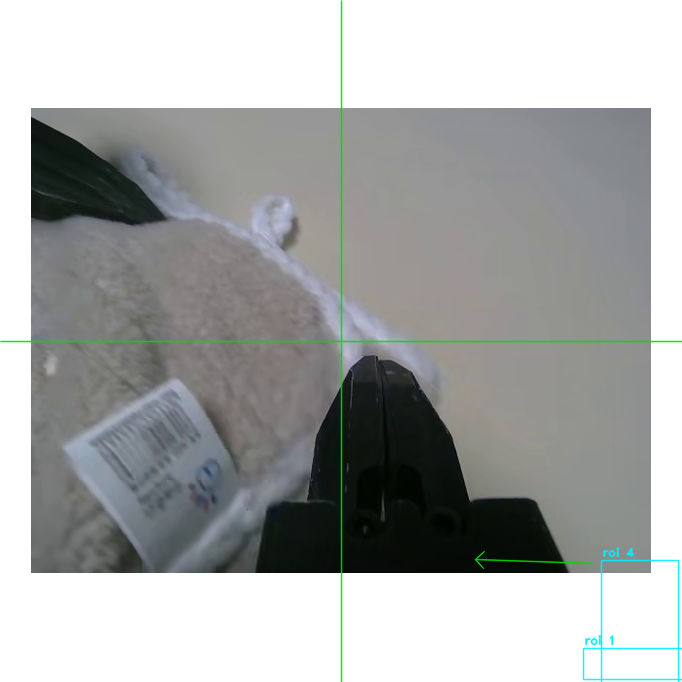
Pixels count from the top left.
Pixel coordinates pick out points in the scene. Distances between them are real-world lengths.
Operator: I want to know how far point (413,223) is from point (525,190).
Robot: 0.110 m.
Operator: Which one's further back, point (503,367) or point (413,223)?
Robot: Point (413,223).
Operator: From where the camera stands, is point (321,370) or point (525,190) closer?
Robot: Point (321,370).
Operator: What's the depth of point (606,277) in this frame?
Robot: 0.227 m.
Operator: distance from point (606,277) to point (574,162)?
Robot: 0.143 m.
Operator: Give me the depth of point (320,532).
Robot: 0.061 m.
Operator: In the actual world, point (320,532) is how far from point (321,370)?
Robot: 0.070 m.
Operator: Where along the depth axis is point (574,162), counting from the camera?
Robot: 0.312 m.
